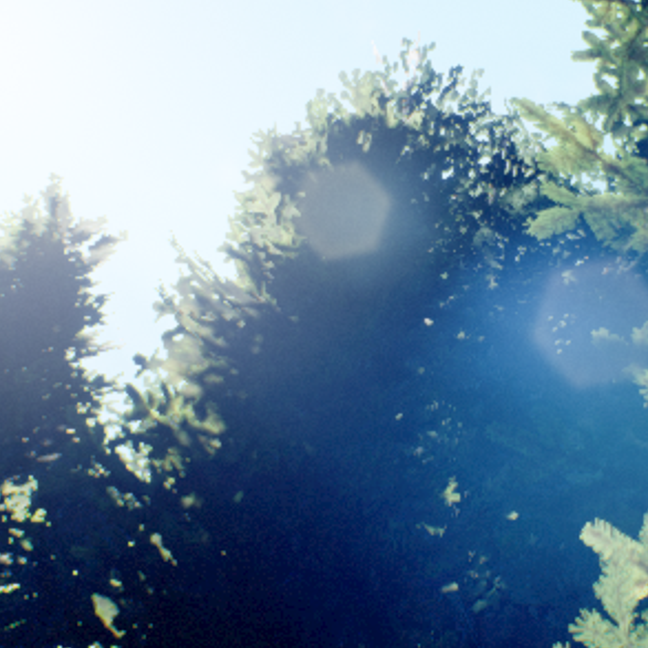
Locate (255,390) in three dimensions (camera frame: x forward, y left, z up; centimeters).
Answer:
(1030, 88, -88)

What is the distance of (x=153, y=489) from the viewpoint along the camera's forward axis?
8.44 m

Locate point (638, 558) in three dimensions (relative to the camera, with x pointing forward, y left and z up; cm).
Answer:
(364, -166, -124)

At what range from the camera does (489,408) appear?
1995 cm

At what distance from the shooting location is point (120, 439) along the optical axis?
396 inches

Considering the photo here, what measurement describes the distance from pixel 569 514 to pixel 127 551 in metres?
5.23

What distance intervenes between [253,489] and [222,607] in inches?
52.5

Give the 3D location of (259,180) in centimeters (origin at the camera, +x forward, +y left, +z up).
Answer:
(1296, 110, 263)

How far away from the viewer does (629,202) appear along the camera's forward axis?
186 inches

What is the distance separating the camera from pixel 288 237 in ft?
34.2

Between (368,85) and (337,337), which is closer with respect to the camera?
(337,337)

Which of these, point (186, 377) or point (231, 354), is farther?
point (186, 377)

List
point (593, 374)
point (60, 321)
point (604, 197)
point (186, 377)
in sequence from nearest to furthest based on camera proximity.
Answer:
point (604, 197), point (186, 377), point (60, 321), point (593, 374)

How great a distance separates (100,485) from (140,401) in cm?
134

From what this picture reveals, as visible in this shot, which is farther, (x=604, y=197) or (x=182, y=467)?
(x=182, y=467)

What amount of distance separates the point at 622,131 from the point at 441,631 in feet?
48.4

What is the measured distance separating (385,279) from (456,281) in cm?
145

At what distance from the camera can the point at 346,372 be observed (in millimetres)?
9579

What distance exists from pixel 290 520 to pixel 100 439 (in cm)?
273

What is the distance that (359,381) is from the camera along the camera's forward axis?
1045 centimetres

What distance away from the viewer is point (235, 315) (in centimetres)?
1127

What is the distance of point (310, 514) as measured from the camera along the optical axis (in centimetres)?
819

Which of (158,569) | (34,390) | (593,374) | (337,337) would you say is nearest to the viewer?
(158,569)
